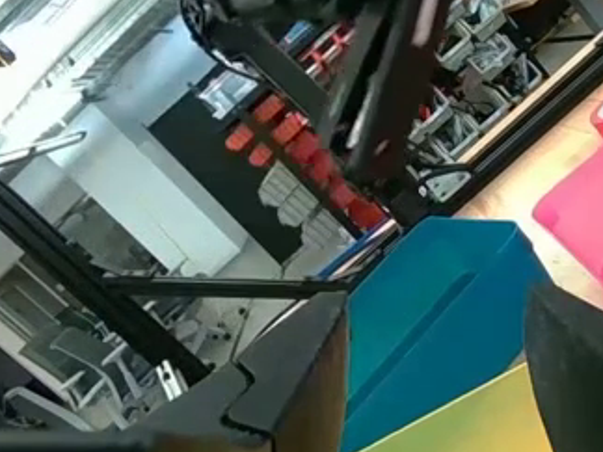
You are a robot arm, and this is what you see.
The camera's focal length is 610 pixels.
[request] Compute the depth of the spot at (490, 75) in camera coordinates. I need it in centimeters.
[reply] 233.3cm.
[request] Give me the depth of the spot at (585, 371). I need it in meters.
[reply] 0.077m.
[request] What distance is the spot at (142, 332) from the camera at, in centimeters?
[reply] 79.3cm.
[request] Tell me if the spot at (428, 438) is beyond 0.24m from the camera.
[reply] Yes.
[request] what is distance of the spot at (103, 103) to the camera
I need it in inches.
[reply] 186.7in.
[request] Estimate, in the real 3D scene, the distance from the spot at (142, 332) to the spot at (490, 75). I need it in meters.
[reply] 1.957m.
